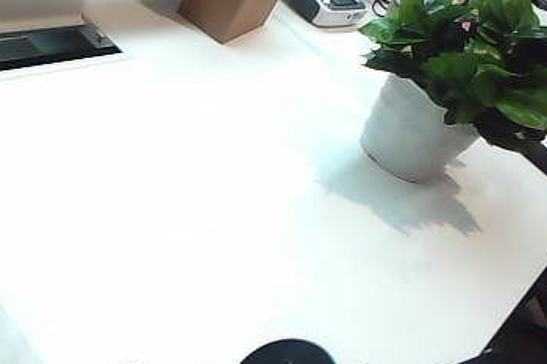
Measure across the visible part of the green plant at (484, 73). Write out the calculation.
Actual span ≈ 17.7 cm
Edge pixels: (448, 124), (532, 7)
Span in the image = √((532 − 448)² + (124 − 7)²) = 144 px
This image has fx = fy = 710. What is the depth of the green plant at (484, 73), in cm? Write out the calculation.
Depth = focal length × actual span ÷ span in the image = 710 × 17.7 ÷ 144 = 87.3 cm
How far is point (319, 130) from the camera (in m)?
1.03
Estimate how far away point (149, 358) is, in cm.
58.7
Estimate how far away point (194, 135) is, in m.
0.88
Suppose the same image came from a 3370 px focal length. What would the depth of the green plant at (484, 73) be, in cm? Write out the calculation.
Depth = focal length × actual span ÷ span in the image = 3370 × 17.7 ÷ 144 = 414.2 cm
